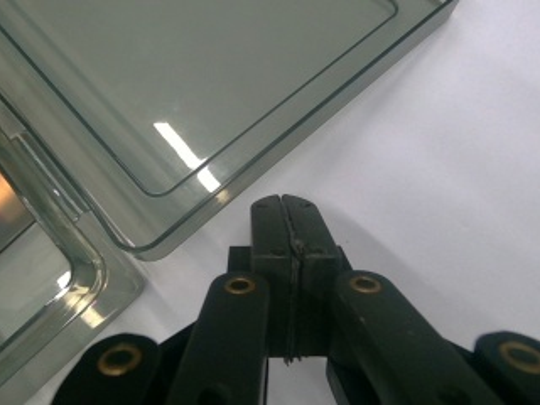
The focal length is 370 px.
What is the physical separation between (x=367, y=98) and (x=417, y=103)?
17 mm

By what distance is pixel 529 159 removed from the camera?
4.60 inches

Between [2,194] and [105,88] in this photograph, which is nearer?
[2,194]

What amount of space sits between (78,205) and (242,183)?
0.168 feet

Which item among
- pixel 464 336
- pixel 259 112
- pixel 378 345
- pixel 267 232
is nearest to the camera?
pixel 378 345

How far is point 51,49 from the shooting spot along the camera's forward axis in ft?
0.464

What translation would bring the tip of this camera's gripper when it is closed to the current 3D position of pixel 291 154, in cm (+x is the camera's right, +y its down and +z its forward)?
(0.5, -2.3, 1.2)

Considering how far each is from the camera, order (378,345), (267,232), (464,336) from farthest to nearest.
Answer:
(464,336) → (267,232) → (378,345)

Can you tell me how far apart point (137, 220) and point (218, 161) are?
3.4 centimetres

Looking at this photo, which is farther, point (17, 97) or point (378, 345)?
point (17, 97)

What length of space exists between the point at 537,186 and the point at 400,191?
4.0cm

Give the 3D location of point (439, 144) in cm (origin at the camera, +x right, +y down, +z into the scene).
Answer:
(5.4, -1.9, 12.1)

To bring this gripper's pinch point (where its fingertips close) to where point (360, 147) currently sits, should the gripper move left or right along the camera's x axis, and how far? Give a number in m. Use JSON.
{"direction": "right", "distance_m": 0.027}

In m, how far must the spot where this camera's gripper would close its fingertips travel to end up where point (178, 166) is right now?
0.041

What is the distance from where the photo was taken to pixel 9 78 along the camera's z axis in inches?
5.49

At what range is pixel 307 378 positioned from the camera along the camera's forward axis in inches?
3.77

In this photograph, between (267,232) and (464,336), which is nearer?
(267,232)

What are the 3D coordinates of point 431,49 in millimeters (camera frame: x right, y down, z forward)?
(56, -53, 130)

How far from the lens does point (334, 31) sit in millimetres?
134

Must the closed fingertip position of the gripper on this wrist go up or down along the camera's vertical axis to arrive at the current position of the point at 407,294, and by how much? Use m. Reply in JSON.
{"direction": "down", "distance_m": 0.020}

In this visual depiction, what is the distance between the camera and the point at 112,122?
0.131 metres

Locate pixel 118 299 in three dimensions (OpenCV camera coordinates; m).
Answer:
(-0.048, 0.031, 0.113)

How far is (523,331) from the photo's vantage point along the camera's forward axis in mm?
105

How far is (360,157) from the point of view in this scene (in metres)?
0.122

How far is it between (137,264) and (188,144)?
4.4cm

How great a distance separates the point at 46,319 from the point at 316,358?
0.066m

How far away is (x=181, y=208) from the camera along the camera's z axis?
0.395 feet
